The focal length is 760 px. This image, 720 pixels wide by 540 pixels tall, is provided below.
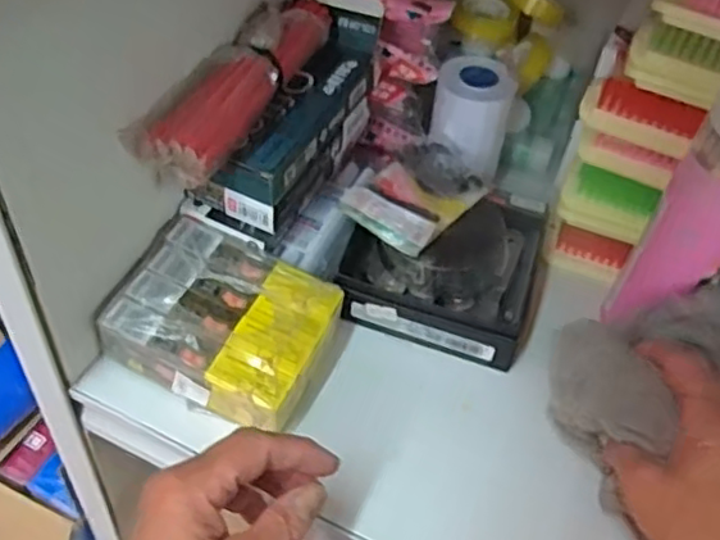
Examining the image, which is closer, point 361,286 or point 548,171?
point 361,286

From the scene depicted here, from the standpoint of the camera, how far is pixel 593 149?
21.14 inches

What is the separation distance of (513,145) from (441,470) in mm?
302

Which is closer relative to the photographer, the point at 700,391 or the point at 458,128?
the point at 700,391

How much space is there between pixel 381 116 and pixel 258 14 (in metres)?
0.159

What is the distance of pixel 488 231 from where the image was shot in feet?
1.723

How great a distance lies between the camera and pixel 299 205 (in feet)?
1.831

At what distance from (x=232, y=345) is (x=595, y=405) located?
21.7cm

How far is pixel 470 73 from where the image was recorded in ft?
1.861

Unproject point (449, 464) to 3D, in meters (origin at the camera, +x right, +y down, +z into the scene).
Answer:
(0.055, 0.122, 0.489)

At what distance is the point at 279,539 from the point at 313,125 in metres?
0.271

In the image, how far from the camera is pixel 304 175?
1.739 feet

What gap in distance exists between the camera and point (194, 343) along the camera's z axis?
1.540 ft

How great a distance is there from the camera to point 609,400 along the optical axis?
44.2 centimetres

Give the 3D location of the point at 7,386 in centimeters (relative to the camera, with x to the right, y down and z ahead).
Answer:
(-33.8, 11.1, 71.9)

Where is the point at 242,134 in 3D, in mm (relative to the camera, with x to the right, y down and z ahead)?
(-75, -87, 476)

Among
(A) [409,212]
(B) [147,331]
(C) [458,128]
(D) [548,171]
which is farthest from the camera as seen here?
(D) [548,171]

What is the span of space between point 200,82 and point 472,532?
322 mm

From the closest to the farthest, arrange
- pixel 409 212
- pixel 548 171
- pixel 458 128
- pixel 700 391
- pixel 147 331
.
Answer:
pixel 700 391
pixel 147 331
pixel 409 212
pixel 458 128
pixel 548 171

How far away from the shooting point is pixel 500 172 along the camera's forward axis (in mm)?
664

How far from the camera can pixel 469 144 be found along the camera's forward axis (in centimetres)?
58.0

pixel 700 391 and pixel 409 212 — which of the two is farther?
pixel 409 212

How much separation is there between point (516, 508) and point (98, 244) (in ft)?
1.002
